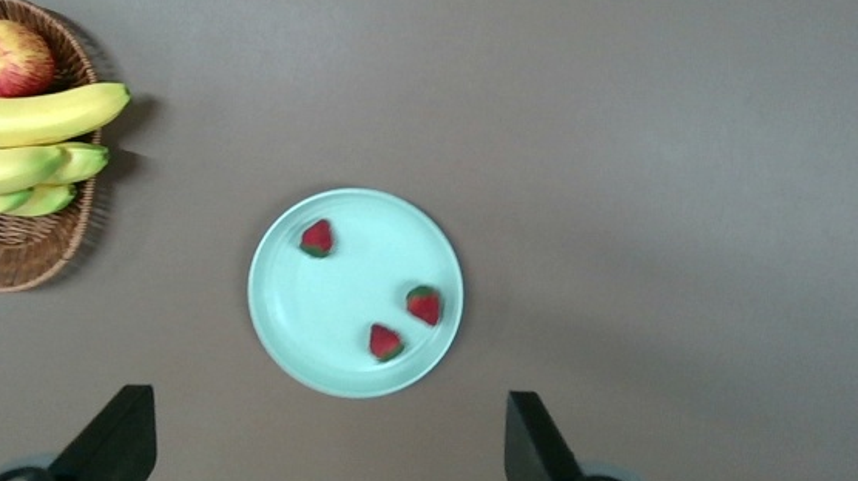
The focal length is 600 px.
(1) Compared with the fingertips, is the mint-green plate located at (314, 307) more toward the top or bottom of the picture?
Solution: top
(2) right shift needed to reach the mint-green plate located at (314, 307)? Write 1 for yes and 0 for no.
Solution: 0
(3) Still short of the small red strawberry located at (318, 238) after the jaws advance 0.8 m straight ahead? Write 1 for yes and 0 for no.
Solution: 0
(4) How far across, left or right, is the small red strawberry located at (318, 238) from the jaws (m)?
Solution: 0.037 m to the left
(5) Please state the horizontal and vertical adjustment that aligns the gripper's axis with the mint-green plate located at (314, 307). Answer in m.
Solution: 0.044 m to the left, 0.079 m down
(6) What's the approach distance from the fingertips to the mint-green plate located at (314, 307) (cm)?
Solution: approx. 40.9 cm
